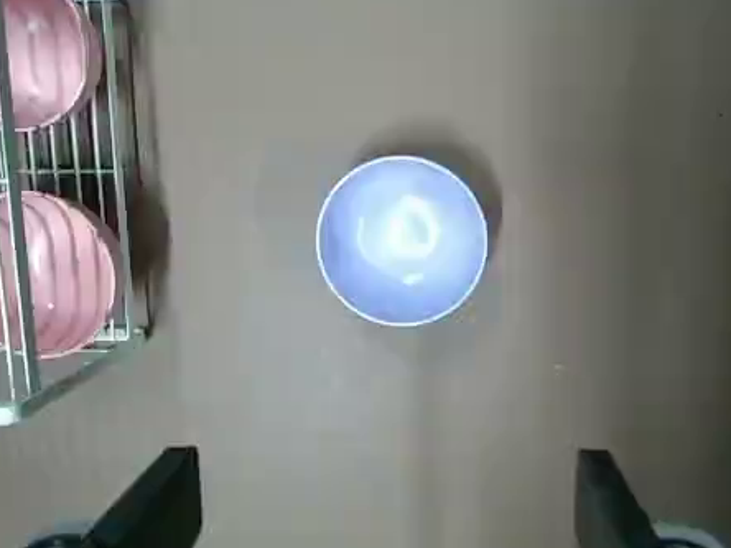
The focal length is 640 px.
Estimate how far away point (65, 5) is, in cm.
47.3
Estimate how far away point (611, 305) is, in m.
0.56
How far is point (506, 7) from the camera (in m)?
0.53
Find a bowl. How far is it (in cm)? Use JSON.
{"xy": [402, 236], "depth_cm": 55.0}
